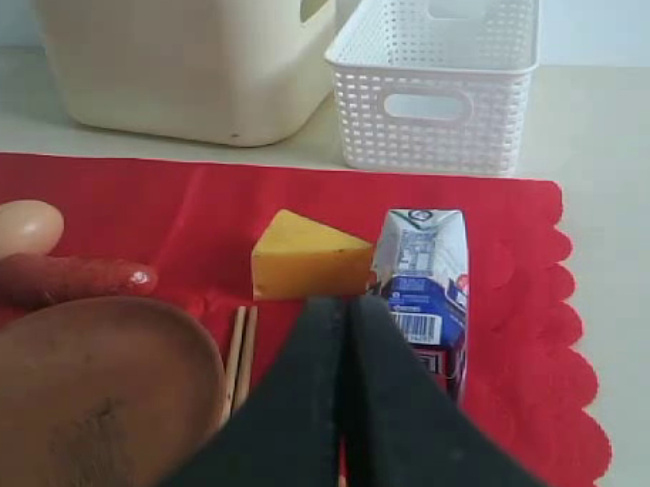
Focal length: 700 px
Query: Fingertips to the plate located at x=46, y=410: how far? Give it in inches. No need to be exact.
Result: 11 inches
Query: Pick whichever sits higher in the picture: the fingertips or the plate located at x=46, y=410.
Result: the fingertips
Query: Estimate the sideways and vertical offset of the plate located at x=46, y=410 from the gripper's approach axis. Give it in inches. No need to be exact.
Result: 5 inches to the left; 6 inches down
